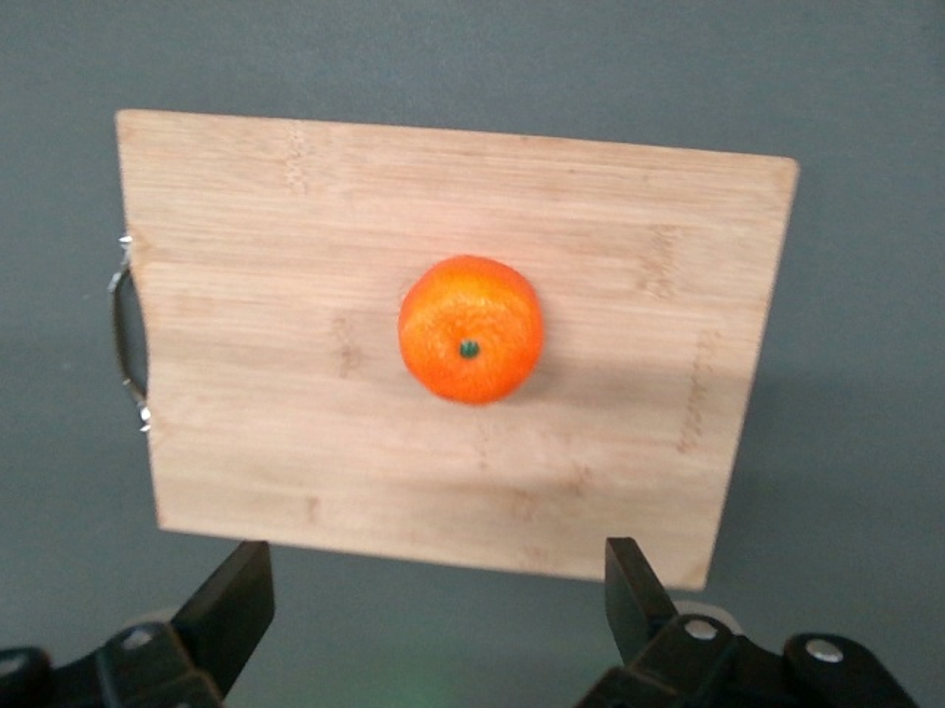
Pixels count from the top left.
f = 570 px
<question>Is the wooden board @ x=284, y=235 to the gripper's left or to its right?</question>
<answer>left</answer>
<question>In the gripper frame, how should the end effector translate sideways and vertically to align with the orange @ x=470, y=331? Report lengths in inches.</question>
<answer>0.3 to the right / 2.7 up</answer>
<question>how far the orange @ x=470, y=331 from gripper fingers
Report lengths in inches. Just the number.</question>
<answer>4.2</answer>
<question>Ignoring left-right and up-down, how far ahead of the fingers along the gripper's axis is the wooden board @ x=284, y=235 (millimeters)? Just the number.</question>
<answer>137</answer>
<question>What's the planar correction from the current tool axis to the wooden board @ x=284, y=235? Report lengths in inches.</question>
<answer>3.5 to the left / 4.5 up</answer>
